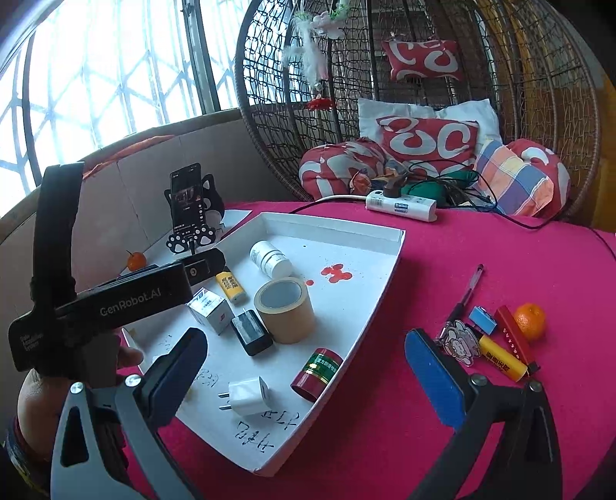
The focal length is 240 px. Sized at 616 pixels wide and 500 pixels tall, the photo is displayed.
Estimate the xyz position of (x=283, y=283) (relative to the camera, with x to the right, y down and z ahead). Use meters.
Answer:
(-0.022, 0.023, 0.231)

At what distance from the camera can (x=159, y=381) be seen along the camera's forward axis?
6.5 centimetres

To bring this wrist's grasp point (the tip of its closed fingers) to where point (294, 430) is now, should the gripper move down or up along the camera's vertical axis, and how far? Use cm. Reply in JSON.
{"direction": "down", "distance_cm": 7.1}

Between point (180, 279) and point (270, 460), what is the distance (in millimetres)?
119

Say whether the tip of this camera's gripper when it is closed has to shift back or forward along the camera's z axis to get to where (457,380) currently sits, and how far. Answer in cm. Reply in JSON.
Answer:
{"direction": "back", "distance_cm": 6.6}

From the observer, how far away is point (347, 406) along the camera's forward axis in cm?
16.2

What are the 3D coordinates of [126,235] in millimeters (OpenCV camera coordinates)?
(-414, -56, 429)

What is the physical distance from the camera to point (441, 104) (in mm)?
713

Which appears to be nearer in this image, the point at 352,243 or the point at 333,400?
the point at 333,400

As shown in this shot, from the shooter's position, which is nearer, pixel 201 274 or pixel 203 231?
pixel 201 274

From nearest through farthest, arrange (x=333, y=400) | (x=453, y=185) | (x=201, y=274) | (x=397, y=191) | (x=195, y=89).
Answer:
1. (x=201, y=274)
2. (x=333, y=400)
3. (x=397, y=191)
4. (x=453, y=185)
5. (x=195, y=89)

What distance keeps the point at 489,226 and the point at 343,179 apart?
1.053 ft

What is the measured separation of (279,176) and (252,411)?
0.492 meters

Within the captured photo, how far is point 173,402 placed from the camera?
67 mm

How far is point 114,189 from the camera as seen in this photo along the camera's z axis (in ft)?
1.246

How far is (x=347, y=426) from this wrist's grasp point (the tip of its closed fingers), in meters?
0.099

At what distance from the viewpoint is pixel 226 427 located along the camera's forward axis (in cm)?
15.7

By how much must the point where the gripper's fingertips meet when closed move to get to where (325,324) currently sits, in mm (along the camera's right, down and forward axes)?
(18, 29, 108)

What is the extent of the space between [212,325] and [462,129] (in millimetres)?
900

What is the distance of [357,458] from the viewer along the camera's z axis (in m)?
0.124

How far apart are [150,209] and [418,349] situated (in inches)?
23.60

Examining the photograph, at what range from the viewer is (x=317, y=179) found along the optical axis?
504 millimetres

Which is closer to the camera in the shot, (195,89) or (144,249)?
(144,249)

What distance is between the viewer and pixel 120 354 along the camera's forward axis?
0.122 m

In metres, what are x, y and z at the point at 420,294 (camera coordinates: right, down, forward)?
(0.129, 0.039, 0.242)

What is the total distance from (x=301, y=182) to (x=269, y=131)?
0.612 ft

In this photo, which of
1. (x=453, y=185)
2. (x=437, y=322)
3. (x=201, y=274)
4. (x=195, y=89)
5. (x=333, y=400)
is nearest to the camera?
(x=201, y=274)
